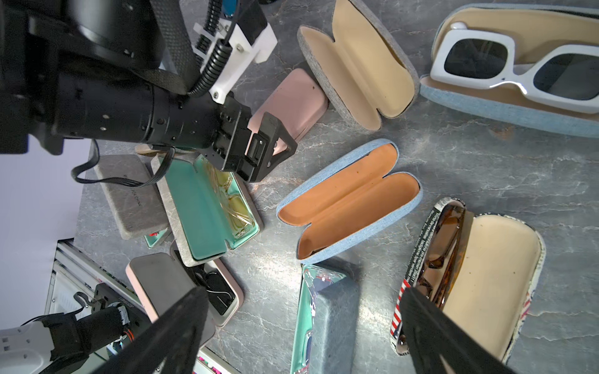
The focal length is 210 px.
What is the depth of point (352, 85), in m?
0.272
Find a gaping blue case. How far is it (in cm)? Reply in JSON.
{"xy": [350, 200], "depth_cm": 26.9}
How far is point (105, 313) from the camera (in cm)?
40.7
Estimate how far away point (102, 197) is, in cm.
48.1
